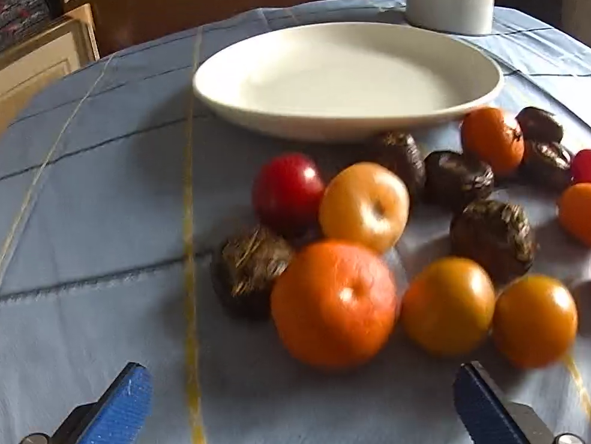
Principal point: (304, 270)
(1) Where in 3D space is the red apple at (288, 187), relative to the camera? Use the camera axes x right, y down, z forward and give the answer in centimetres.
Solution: [-0.6, -3.6, 17.2]
